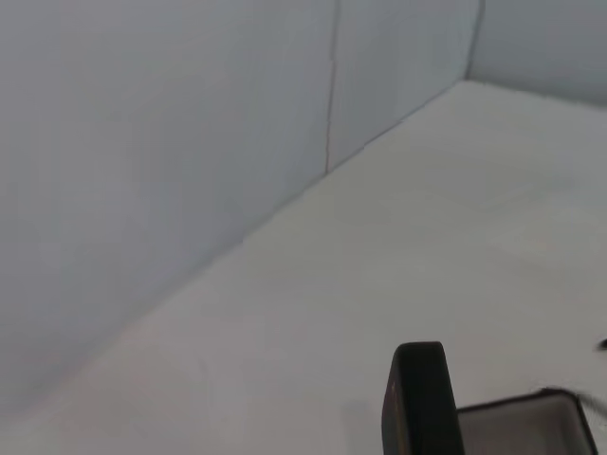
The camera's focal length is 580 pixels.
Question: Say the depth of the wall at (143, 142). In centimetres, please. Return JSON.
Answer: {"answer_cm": 35.9}

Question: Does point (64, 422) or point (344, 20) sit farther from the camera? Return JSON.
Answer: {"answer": "point (344, 20)"}

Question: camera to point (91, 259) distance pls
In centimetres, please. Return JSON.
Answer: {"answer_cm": 35.5}

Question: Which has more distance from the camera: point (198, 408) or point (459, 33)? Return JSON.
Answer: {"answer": "point (459, 33)"}

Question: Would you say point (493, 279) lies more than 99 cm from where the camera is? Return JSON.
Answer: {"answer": false}

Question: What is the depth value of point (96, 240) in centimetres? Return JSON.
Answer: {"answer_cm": 35.3}

